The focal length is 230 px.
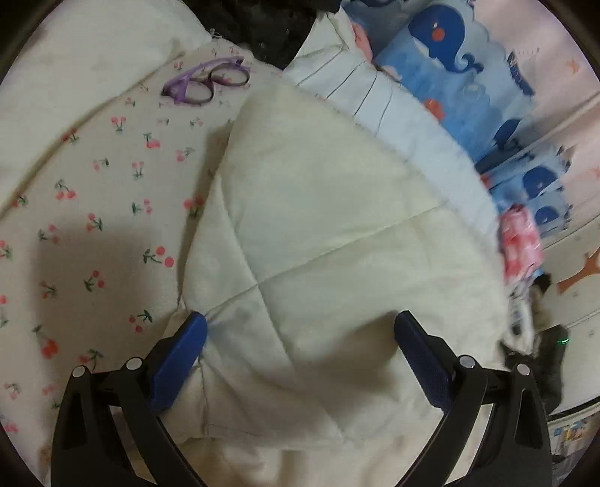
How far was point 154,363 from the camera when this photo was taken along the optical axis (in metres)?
0.060

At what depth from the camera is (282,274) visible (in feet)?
0.376

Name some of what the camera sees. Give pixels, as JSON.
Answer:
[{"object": "cherry-print bedsheet", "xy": [93, 209]}]

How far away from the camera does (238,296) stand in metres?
0.105

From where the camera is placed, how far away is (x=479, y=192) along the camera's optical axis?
0.568 m

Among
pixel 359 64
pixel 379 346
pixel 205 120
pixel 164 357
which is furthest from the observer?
pixel 359 64

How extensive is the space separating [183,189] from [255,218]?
2.34 inches

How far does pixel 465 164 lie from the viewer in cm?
55.8

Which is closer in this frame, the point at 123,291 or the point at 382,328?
the point at 123,291

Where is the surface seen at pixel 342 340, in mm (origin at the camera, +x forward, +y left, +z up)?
(107, -21, -44)

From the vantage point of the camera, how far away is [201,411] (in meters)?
0.079

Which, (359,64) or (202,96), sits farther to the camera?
(359,64)

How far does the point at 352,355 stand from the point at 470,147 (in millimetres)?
1008

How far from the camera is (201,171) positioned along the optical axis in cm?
14.3

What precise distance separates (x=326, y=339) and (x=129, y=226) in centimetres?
11.9

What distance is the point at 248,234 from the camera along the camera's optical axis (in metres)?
0.112

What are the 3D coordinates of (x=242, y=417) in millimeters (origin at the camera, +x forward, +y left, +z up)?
(83, 26, -75)

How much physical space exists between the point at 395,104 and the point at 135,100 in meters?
0.526
